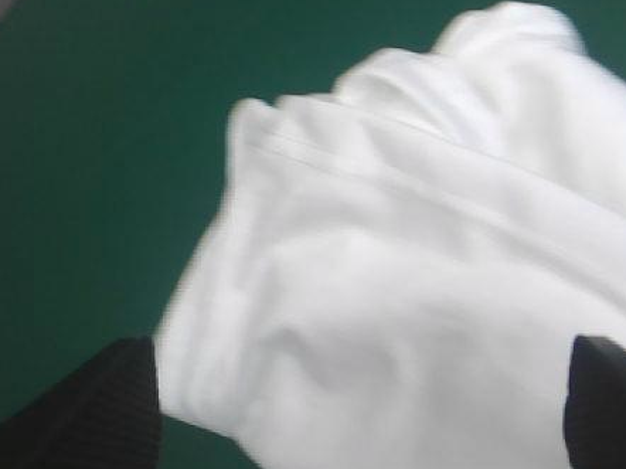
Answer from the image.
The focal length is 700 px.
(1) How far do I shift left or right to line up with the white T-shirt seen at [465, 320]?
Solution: 4.0 centimetres to the right.
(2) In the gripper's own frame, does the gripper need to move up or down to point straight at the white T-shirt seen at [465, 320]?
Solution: Down.
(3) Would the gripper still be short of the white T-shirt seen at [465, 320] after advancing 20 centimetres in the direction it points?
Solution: No.
